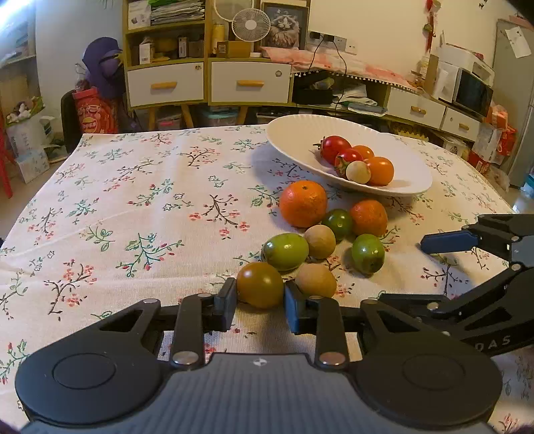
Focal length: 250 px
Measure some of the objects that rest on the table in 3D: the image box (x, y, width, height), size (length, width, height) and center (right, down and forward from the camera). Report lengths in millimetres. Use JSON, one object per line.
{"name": "green cherry tomato", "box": [351, 234, 34, 41], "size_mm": [27, 24, 21], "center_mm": [78, 30, 183]}

